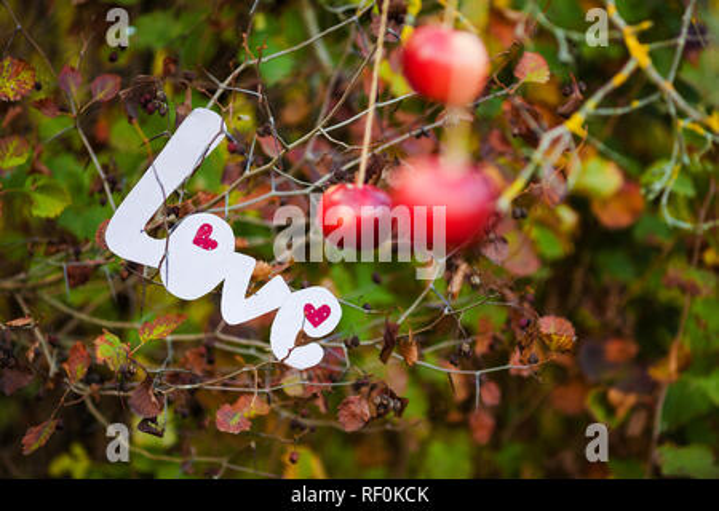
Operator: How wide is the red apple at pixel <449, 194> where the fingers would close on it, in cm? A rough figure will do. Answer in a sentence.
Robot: The width across the red apple at pixel <449, 194> works out to 6 cm.
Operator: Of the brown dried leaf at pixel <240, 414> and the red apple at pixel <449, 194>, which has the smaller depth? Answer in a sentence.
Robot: Comparing the brown dried leaf at pixel <240, 414> with the red apple at pixel <449, 194>, the nearer to the camera is the red apple.
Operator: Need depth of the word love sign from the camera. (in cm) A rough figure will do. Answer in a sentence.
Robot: The word love sign has a depth from the camera of 80 cm.
